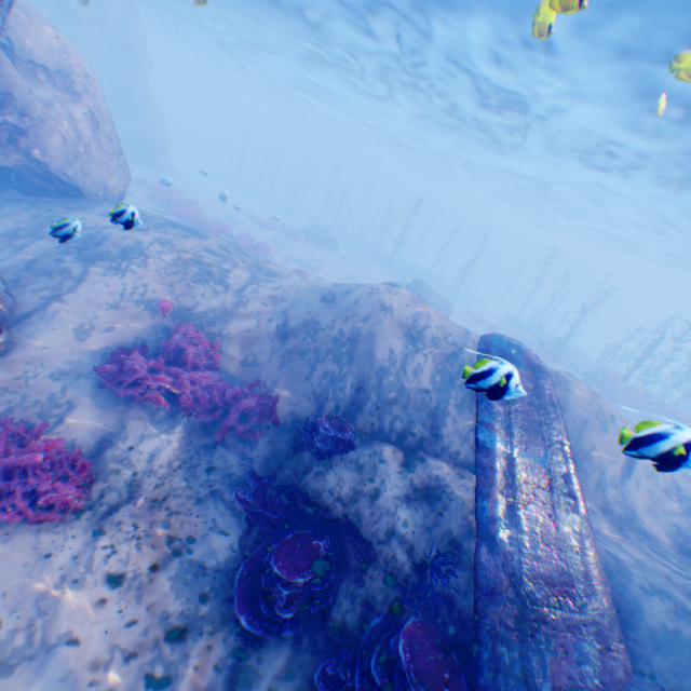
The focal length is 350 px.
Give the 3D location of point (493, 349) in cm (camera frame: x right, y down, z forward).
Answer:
(278, 7, 648)

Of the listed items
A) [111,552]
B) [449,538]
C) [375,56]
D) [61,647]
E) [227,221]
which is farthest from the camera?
[227,221]

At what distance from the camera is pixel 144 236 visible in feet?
32.7

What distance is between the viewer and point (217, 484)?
6.38 meters

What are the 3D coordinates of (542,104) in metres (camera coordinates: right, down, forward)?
(9.78, -11.98, 17.16)

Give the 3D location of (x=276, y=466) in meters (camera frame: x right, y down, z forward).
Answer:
(-1.35, 2.40, 6.83)

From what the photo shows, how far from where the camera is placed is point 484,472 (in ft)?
17.6

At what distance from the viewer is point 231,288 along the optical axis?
32.2 feet

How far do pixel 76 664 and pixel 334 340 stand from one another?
21.5 feet

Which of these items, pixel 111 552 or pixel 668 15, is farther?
pixel 668 15

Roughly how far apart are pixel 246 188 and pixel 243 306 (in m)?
52.8

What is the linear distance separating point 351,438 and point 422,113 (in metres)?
28.5

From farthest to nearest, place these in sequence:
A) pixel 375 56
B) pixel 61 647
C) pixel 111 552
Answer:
1. pixel 375 56
2. pixel 111 552
3. pixel 61 647

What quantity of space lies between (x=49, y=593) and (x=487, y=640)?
18.0 ft

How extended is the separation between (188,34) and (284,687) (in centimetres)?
4902

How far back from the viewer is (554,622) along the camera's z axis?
4.81 m

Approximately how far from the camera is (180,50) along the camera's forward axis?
44.3 metres

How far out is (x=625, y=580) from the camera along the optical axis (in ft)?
19.3

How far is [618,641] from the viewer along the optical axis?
5.02 metres

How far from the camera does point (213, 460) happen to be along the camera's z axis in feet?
21.9

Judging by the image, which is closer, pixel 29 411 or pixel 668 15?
pixel 29 411

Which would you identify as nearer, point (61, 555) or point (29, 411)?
point (61, 555)

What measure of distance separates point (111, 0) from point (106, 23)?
1825mm
